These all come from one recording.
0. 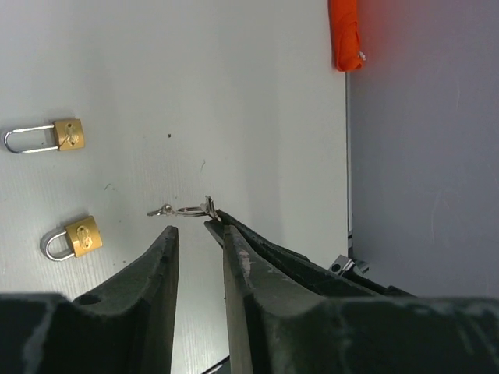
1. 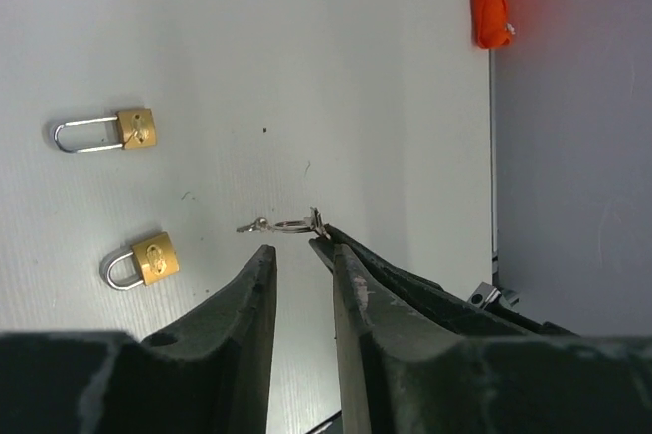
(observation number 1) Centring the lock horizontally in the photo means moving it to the right.
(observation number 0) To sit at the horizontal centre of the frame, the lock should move right.
